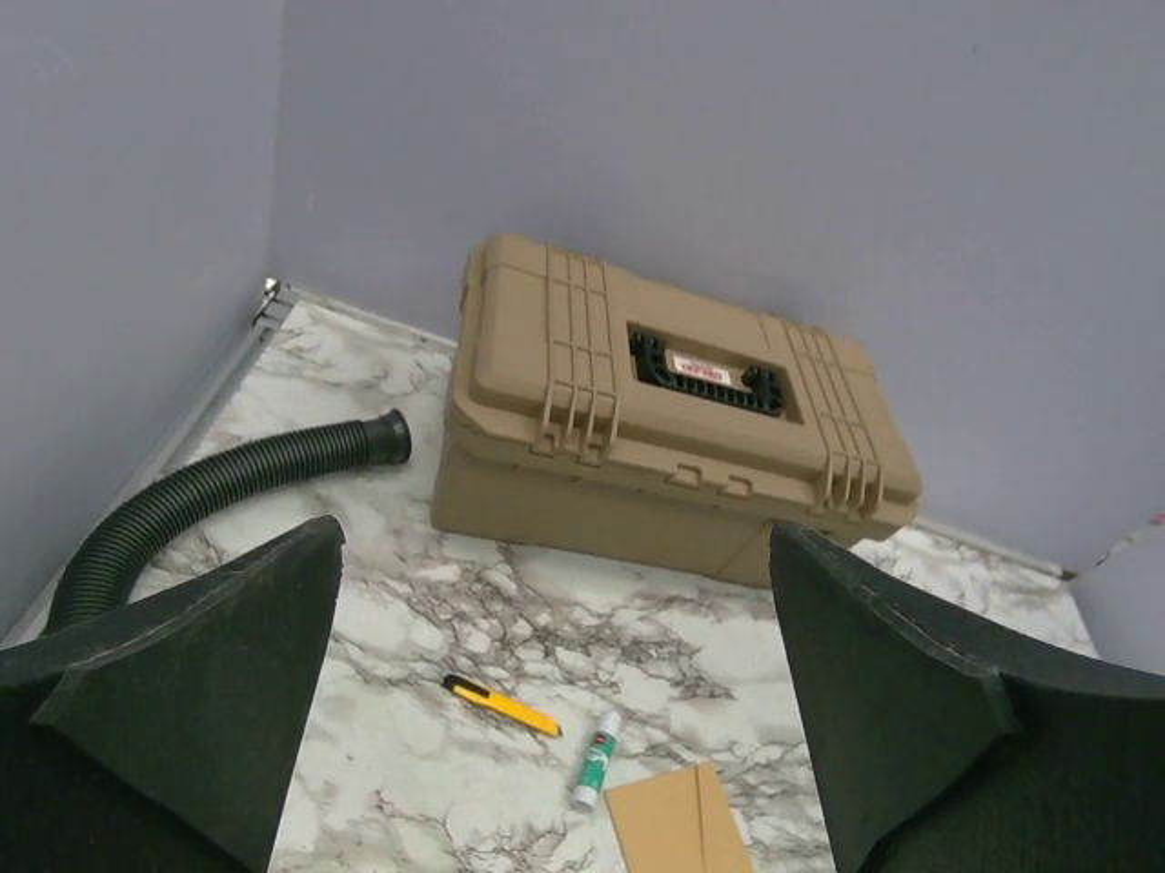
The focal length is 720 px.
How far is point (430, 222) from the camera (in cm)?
76.8
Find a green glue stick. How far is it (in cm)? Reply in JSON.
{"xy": [601, 750], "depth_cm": 59.5}
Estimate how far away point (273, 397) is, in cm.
71.4
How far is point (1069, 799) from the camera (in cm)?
6.1
